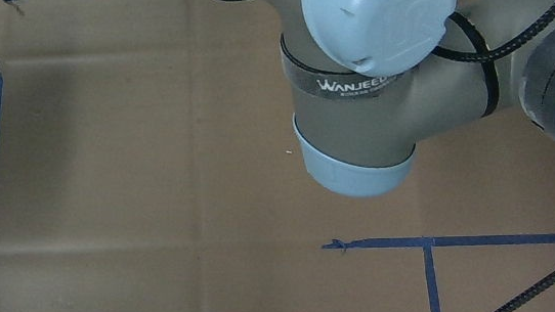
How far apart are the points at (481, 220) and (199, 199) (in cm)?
30.9
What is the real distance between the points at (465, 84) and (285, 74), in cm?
43.1
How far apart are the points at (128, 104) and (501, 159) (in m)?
0.43
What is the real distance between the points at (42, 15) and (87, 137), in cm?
17.8
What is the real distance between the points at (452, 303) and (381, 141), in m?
0.40
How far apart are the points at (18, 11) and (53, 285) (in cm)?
35.0
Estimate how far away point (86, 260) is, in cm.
79.0
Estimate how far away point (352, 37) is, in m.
0.36
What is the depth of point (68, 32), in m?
0.90
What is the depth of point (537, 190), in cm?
79.6
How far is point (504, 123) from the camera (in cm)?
82.8
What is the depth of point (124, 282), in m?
0.78
